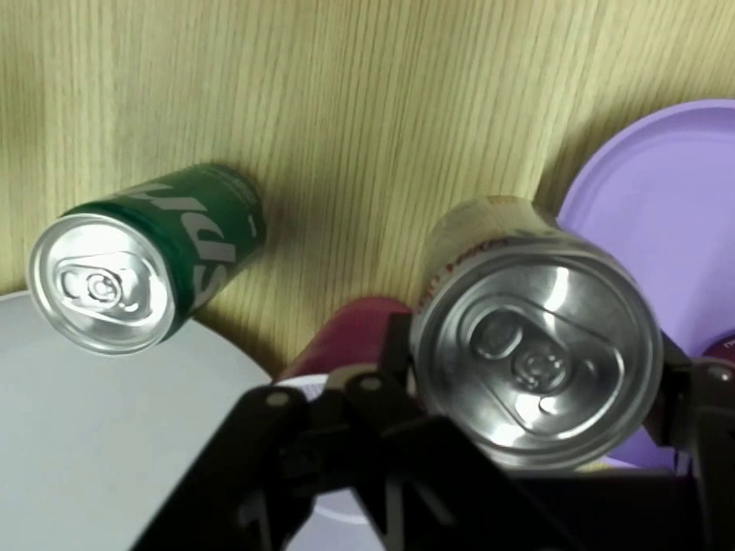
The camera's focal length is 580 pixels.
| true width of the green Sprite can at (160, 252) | 6 centimeters |
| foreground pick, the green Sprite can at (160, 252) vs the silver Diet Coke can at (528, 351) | the silver Diet Coke can |
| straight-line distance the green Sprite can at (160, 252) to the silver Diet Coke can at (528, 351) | 13 centimeters |
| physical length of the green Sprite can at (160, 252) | 10 centimeters |
